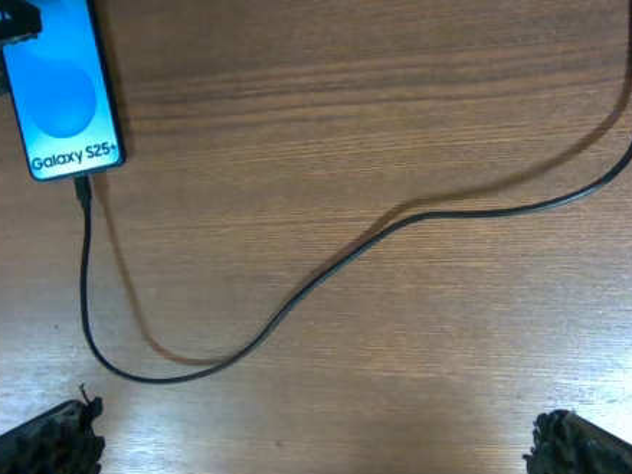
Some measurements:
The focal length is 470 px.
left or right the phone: left
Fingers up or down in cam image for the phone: up
